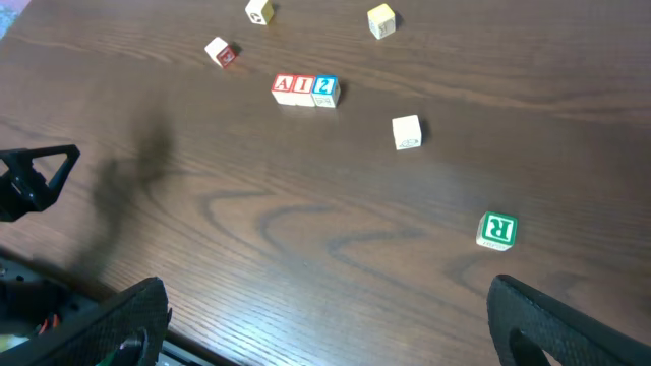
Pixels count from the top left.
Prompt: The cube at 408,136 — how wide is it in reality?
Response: 3.2 cm

